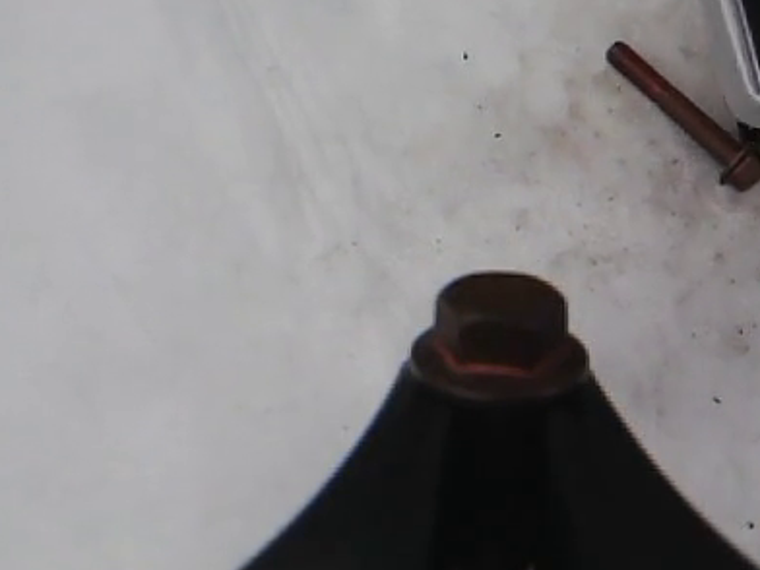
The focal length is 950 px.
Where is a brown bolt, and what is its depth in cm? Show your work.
Pixel: (739, 159)
Edge pixels: (616, 43), (755, 182)
Size in pixels = √((755 - 616)² + (182 - 43)²) = 197 px
True size ≈ 7.4 cm
Distance = focal length · true size / size in pixels = 950 · 7.4 / 197 = 35.7 cm
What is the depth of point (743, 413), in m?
0.318
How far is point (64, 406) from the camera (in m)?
0.320
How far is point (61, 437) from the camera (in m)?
0.316
